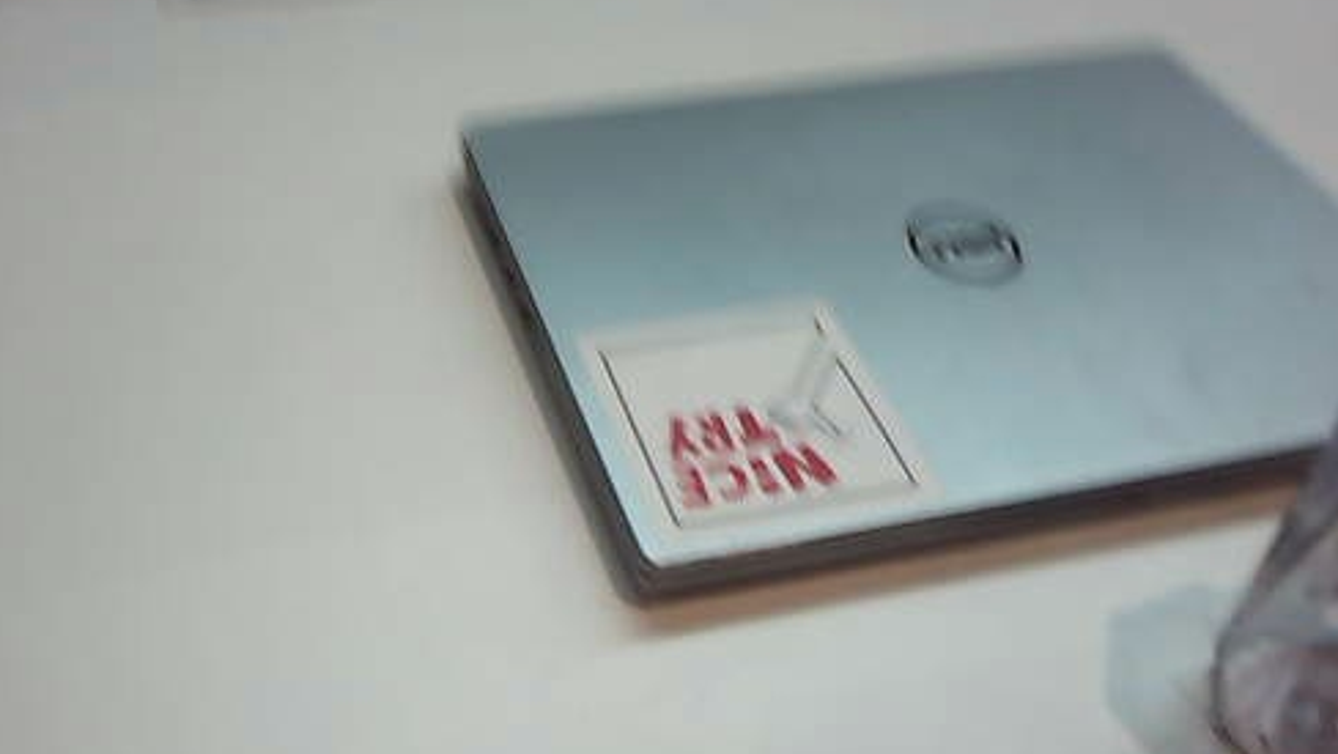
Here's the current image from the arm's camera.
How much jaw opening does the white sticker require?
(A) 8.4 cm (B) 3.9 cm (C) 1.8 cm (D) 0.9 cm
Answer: A
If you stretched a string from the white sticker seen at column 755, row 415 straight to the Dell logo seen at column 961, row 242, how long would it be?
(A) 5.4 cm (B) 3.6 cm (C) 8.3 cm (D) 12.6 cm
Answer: D
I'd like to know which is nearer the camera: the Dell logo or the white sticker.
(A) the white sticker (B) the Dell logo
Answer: A
